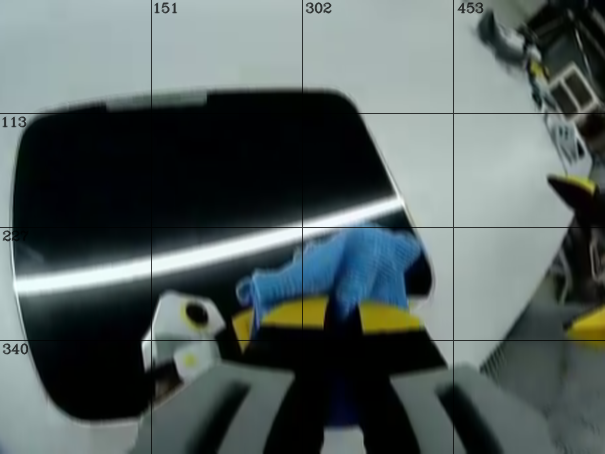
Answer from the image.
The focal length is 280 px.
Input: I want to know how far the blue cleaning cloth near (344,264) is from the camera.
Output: 123 mm
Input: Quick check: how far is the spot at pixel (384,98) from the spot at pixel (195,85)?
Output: 159 mm
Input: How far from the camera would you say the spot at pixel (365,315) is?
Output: 103 mm
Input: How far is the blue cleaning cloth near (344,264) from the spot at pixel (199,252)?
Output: 66 mm
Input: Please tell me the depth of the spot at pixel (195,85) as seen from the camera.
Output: 154 mm
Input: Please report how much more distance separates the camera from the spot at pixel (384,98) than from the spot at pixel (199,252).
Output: 96 mm
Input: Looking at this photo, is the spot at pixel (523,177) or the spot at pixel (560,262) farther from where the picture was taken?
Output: the spot at pixel (560,262)
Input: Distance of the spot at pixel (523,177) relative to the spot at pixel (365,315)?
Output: 347 mm
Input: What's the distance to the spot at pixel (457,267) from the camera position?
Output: 187 mm
